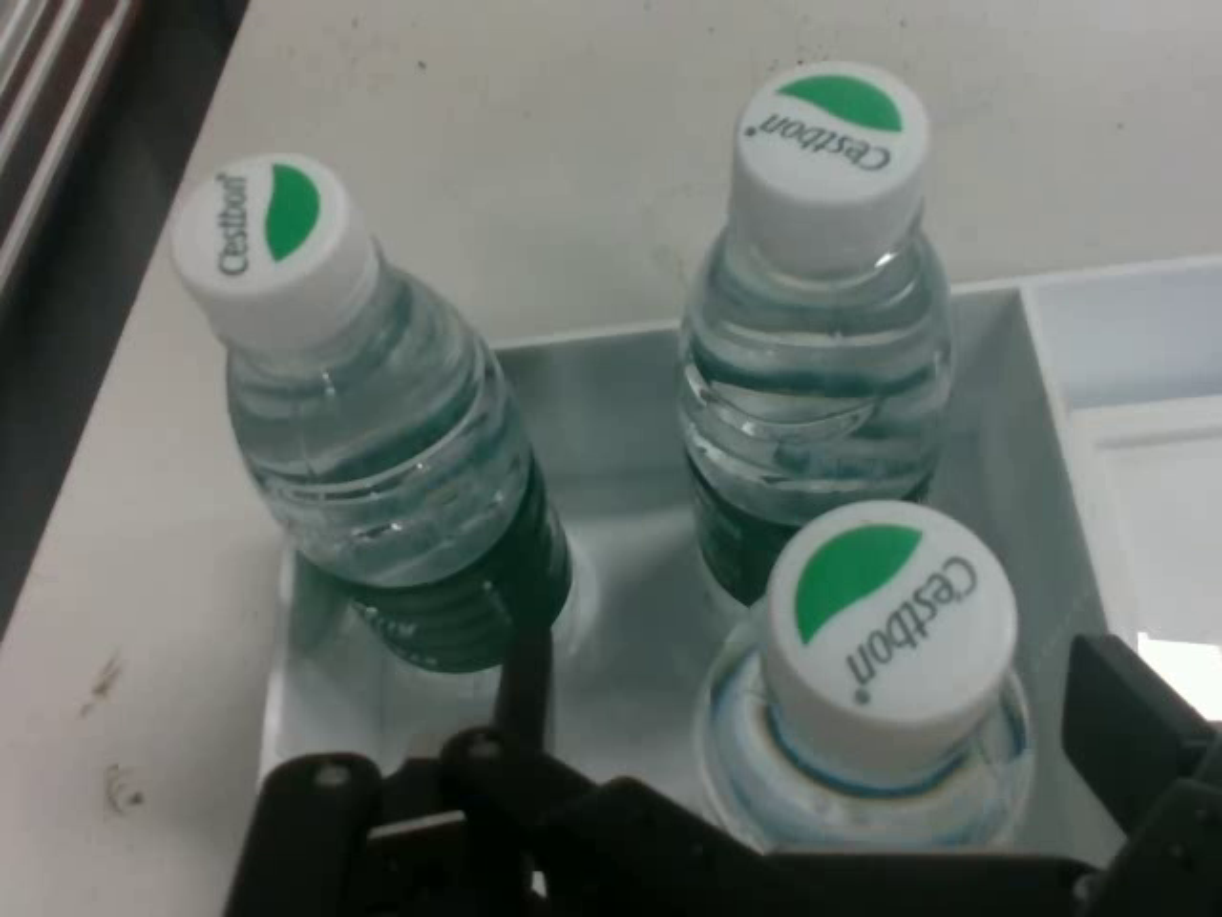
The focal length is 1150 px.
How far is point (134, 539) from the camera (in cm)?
39.6
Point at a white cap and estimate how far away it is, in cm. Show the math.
Position in the image: (273, 247)
Edge pixels: (220, 169), (330, 336)
Apparent size = √((330 − 220)² + (336 − 169)²) = 200 px
Physical size ≈ 3.4 cm
Depth = focal length × physical size / apparent size = 1150 × 3.4 / 200 = 19.6 cm
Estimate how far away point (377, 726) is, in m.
0.342
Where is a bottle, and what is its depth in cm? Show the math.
Position in the image: (816, 325)
Edge pixels: (682, 335), (949, 335)
Apparent size = 949 − 682 = 267 px
Physical size ≈ 5.3 cm
Depth = focal length × physical size / apparent size = 1150 × 5.3 / 267 = 22.8 cm
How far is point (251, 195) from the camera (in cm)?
19.8
